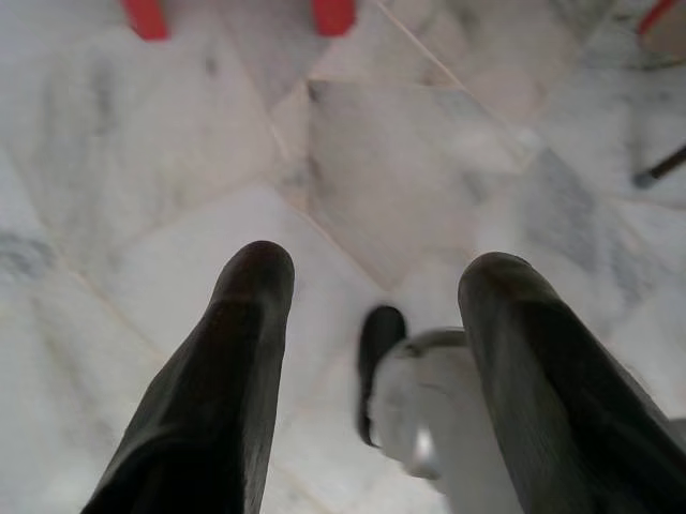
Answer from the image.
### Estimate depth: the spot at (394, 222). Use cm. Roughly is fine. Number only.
66

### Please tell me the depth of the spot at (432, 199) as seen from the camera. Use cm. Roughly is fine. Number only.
66

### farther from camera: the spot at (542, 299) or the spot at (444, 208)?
spot at (444, 208)

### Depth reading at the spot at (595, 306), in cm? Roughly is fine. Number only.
66

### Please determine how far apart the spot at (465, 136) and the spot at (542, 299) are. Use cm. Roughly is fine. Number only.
64

